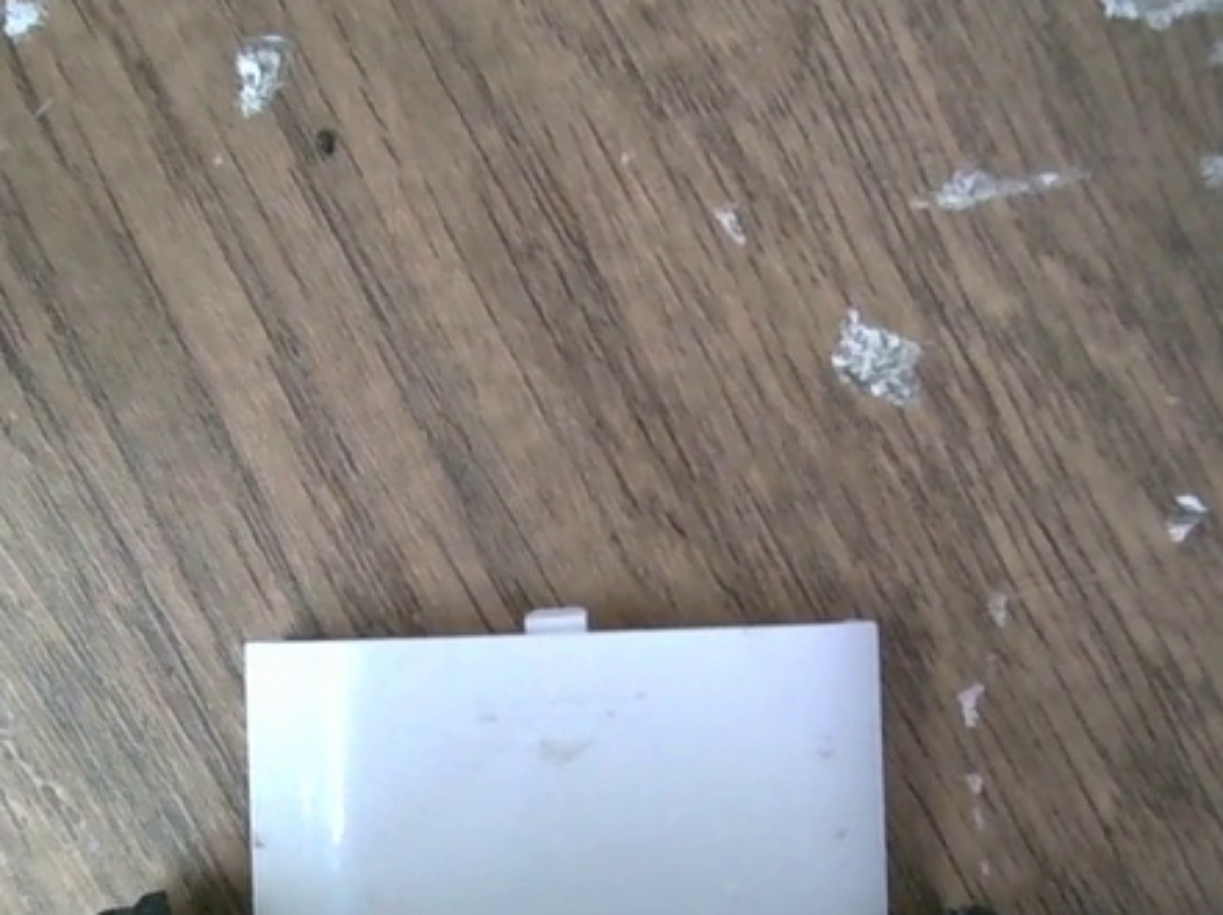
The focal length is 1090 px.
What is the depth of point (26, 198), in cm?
10.2
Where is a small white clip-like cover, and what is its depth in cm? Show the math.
Position in the image: (561, 841)
Opposite edges: (253, 841), (882, 828)
Size in the image = sqrt((882 - 253)**2 + (841 - 828)**2) = 629 px
Real size ~ 5.3 cm
Depth = focal length * real size / size in the image = 1090 * 5.3 / 629 = 9.2 cm
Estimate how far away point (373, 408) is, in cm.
10.0
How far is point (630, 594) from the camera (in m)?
0.10
